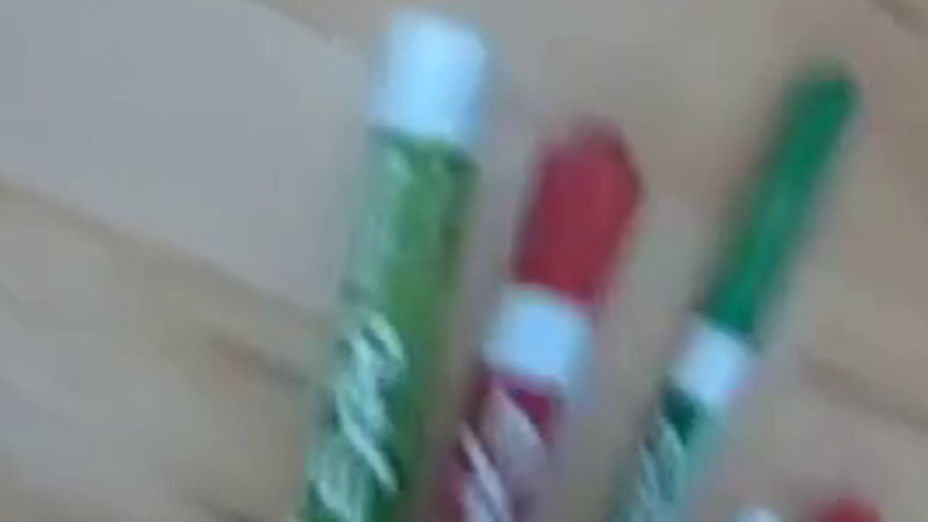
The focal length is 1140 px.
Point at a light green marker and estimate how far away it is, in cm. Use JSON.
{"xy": [425, 110], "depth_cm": 17.4}
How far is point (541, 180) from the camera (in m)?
0.18
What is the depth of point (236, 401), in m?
0.19
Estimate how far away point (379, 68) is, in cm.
19.0
